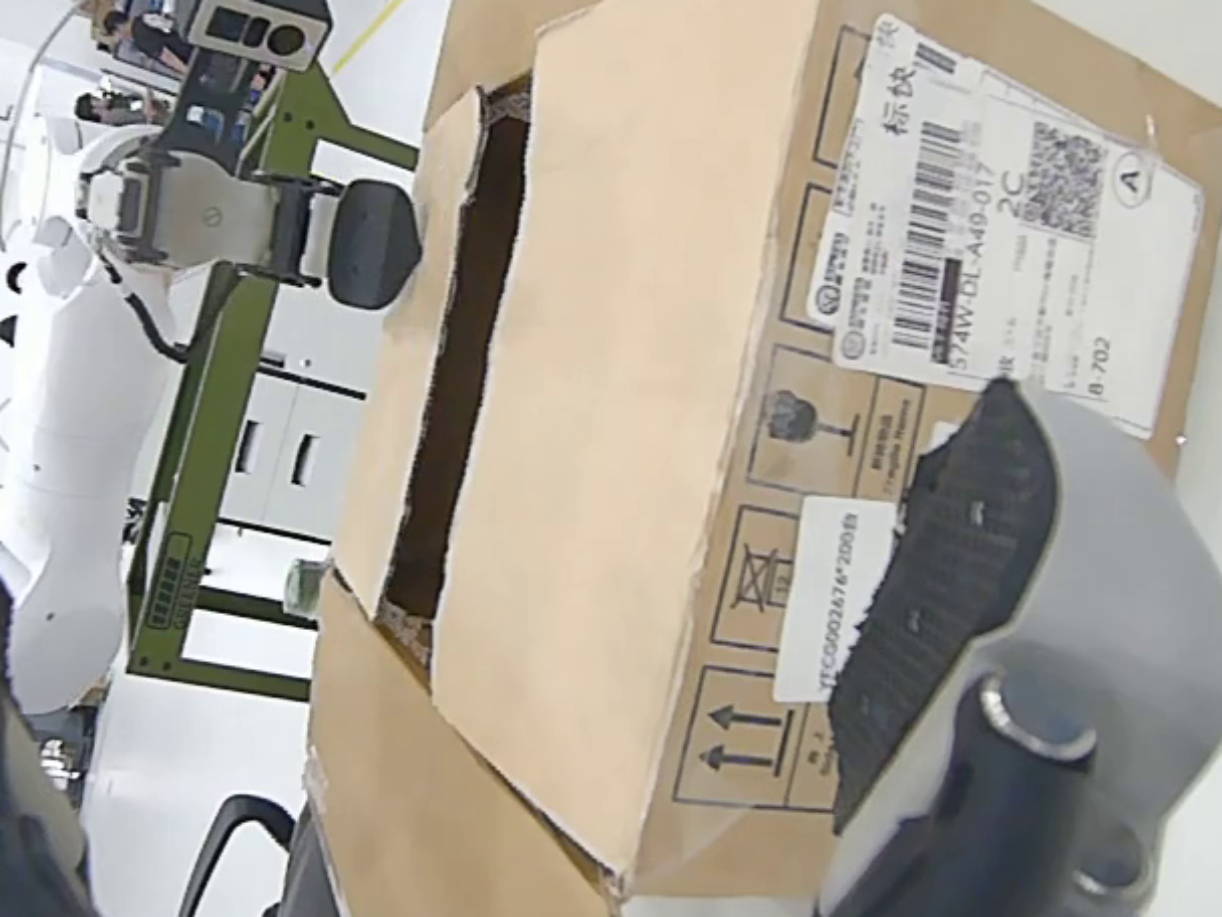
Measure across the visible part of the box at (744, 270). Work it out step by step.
Actual span ≈ 31.0 cm
Edges: (417, 201), (1192, 365)
Apparent span = √((1192 - 417)² + (365 - 201)²) = 792 px
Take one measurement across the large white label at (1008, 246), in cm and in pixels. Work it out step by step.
Actual span ≈ 7.7 cm
Edges: (973, 389), (1045, 100)
Apparent span = √((1045 - 973)² + (389 - 100)²) = 298 px
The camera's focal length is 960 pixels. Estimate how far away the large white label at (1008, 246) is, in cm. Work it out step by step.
Distance = focal length × actual span / apparent span = 960 × 7.7 / 298 = 24.8 cm
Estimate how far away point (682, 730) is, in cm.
21.7
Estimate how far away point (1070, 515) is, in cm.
7.8
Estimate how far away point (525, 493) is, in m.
0.29
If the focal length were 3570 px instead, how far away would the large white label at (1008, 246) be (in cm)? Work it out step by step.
Distance = focal length × actual span / apparent span = 3570 × 7.7 / 298 = 92.2 cm
